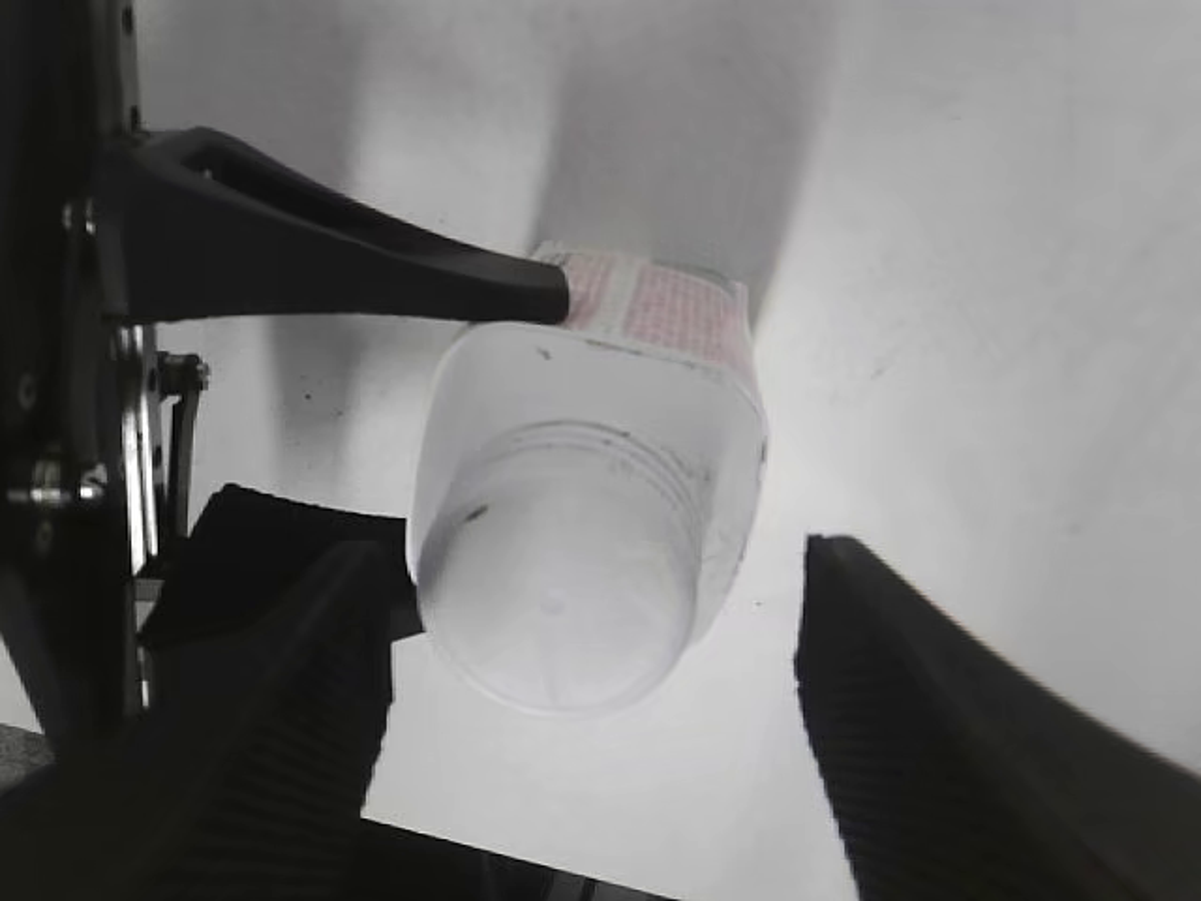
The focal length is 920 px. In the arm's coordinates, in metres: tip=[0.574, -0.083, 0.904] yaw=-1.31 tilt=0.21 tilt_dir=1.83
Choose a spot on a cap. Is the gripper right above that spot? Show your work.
Cap: at (565, 597)
Going straight down, the gripper lands at: (602, 589)
Offset right in the picture ≈ -0.005 m
Offset up in the picture ≈ -0.002 m
Picture right, in the arm's axes = (cos(yaw), sin(yaw)) = (cos(-1.31), sin(-1.31)) = (0.258, -0.966)
Picture up, in the arm's axes = (-sin(yaw), cos(yaw)) = (0.966, 0.258)
Move = offset right × picture right + offset up × picture up = -0.005 × (0.258, -0.966) + (-0.002) × (0.966, 0.258) = (-0.003, 0.004) m
New position = tip + move = (0.574, -0.083) + (-0.003, 0.004) = (0.571, -0.079) m
Length of the move = √((-0.003)² + 0.004²) = 0.005 m
Lined up (within 0.02 m)? 0.005 < 0.02, so yes
